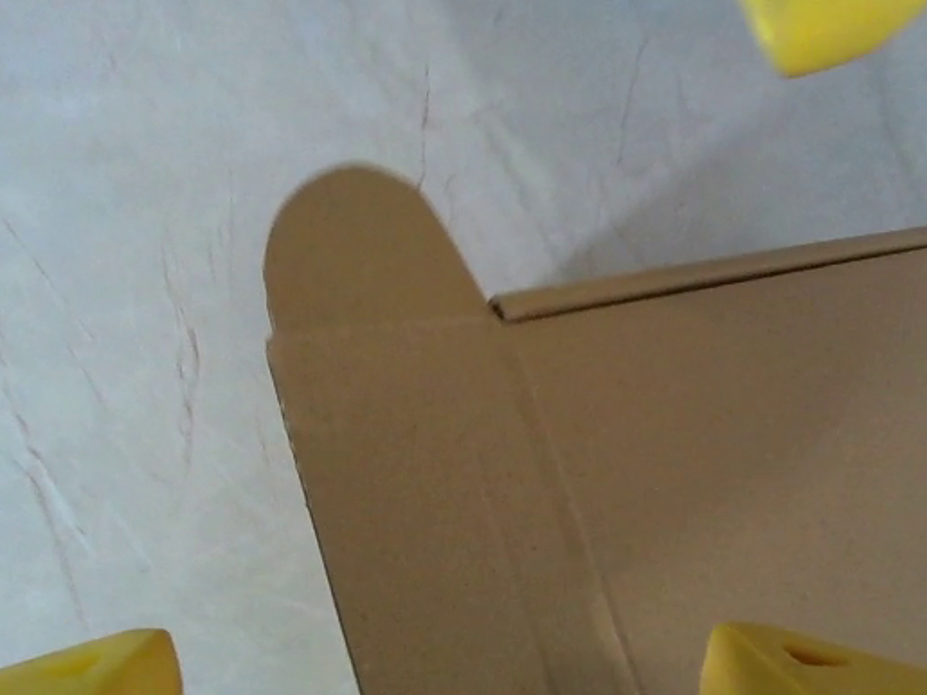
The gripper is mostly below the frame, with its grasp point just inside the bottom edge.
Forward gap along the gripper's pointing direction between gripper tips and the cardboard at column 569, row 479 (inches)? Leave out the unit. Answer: 1.7
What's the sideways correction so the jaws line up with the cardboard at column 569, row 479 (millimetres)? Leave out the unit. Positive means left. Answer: -24
